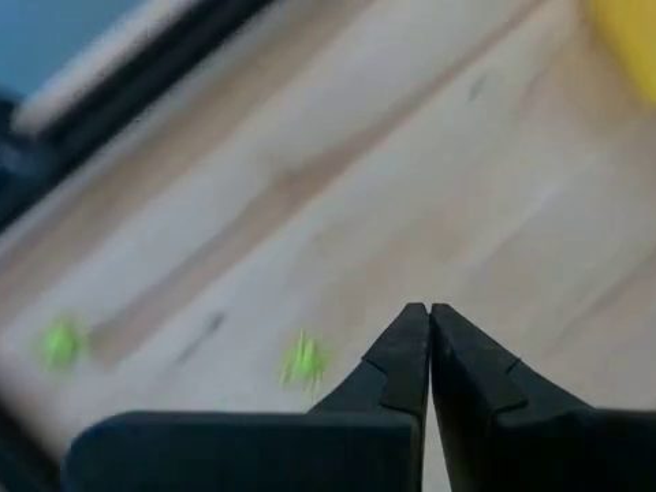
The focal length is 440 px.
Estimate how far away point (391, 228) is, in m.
0.249
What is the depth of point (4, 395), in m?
0.241
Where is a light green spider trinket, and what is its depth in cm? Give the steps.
Position in the image: (304, 369)
Opposite edges: (300, 381), (314, 339)
Span in pixels = sqrt((314 - 300)^2 + (381 - 339)^2) = 44 px
Real span: about 2.6 cm
Depth = focal length * real span / span in pixels = 440 * 2.6 / 44 = 26.0 cm
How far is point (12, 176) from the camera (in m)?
0.218
